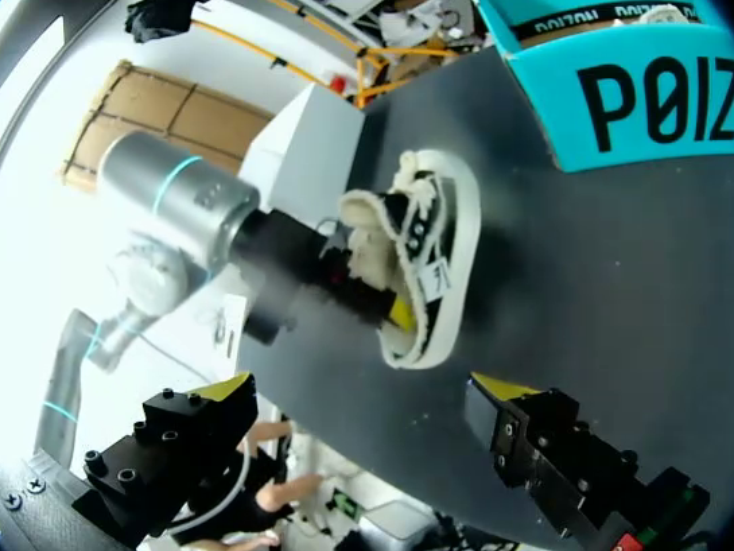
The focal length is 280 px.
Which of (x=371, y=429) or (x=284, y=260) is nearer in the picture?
(x=284, y=260)

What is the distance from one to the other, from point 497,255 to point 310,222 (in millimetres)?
325

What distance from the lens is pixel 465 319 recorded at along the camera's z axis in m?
0.288

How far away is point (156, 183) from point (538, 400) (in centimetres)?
30.2

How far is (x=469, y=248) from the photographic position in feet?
0.958

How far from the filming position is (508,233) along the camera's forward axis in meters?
0.273

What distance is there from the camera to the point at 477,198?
0.975 feet

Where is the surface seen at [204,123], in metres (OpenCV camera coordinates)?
(-0.918, -0.869, 1.258)

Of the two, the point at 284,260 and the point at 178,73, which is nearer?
the point at 284,260

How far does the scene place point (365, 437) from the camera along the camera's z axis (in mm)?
340

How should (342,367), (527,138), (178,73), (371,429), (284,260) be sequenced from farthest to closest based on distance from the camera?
(178,73), (342,367), (371,429), (527,138), (284,260)

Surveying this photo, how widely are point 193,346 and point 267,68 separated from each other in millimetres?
1953

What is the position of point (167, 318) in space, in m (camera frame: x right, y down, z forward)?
(-1.092, 0.233, 1.277)

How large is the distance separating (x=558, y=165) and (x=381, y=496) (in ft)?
4.687

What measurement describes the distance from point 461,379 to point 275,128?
705 mm

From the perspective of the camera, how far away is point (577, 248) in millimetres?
213

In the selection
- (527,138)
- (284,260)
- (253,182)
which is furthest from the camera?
(253,182)

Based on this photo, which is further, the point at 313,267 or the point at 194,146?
the point at 194,146

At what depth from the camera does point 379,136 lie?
1.642ft

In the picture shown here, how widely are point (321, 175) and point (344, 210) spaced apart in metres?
0.261

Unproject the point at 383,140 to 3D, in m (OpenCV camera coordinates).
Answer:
(0.031, -0.250, 0.489)

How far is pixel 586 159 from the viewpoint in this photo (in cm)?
20.0

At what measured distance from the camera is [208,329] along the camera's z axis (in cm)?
143.0
